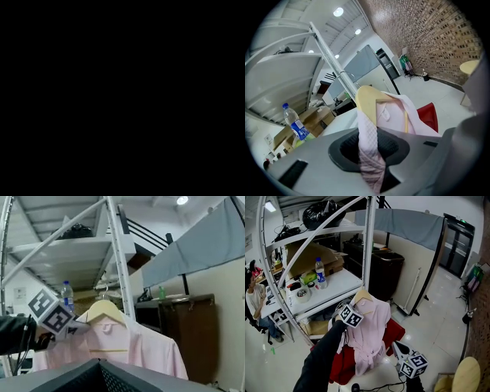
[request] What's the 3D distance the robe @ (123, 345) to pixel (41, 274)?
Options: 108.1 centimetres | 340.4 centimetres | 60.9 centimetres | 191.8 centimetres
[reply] 108.1 centimetres
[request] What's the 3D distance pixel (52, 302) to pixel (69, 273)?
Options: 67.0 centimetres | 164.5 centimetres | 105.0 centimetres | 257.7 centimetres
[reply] 105.0 centimetres
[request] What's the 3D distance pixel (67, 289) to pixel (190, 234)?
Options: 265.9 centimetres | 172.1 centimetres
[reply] 172.1 centimetres
